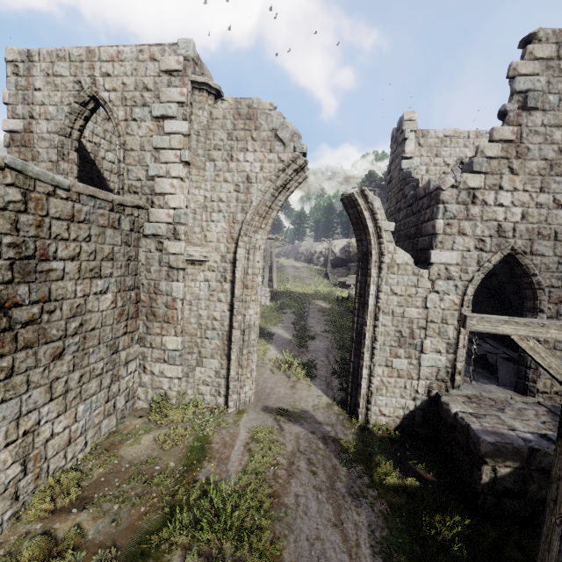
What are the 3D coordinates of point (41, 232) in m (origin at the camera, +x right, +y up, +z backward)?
(-4.55, 0.93, -5.34)

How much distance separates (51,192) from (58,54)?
617 cm

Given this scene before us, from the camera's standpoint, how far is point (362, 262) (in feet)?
27.2

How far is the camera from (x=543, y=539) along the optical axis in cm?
358

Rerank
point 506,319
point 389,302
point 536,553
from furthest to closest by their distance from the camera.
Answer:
point 389,302
point 536,553
point 506,319

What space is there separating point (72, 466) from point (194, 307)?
450 centimetres

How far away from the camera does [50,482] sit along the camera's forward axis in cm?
589

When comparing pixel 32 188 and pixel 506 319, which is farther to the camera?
pixel 32 188

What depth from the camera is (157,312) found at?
8.43 meters

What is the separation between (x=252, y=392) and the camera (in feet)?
29.3

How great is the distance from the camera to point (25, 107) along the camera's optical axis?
8.61 meters

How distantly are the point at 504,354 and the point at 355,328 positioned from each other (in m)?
7.21

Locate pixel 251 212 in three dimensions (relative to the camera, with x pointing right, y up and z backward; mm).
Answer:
(-851, 1970, -8133)

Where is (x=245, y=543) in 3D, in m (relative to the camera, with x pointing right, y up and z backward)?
(-0.59, -4.38, -4.69)

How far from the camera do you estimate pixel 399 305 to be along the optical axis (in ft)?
26.5

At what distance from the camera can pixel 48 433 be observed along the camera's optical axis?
19.0ft

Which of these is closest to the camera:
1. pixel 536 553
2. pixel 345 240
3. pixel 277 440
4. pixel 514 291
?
pixel 536 553

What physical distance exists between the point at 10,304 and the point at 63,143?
608cm

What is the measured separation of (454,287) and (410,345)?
6.64 ft

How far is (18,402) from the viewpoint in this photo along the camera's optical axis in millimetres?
5160

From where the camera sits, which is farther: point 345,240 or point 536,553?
point 345,240

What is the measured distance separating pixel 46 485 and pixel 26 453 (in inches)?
38.6

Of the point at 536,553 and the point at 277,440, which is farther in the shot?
the point at 277,440
